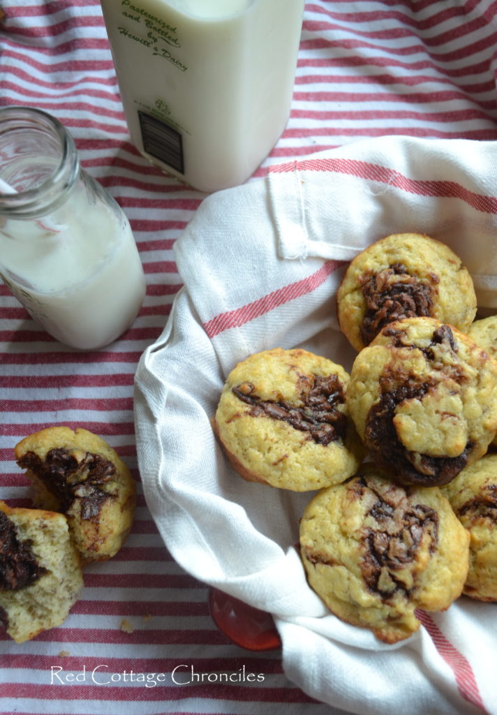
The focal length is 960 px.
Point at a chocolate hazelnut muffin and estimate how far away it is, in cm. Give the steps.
Position in the image: (382, 553)
Opposite edges: (305, 508), (458, 595)
Apparent size = √((458 − 305)² + (595 − 508)²) = 176 px
Real size ≈ 7.3 cm
Distance = focal length × real size / apparent size = 960 × 7.3 / 176 = 39.8 cm
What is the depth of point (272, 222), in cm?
44.6
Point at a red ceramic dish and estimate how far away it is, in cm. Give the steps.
Position in the image: (243, 623)
Opposite edges: (209, 598), (279, 647)
Apparent size = √((279 − 209)² + (647 − 598)²) = 85 px
Real size ≈ 3.7 cm
Distance = focal length × real size / apparent size = 960 × 3.7 / 85 = 41.8 cm
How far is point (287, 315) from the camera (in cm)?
45.0
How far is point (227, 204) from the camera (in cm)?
44.7
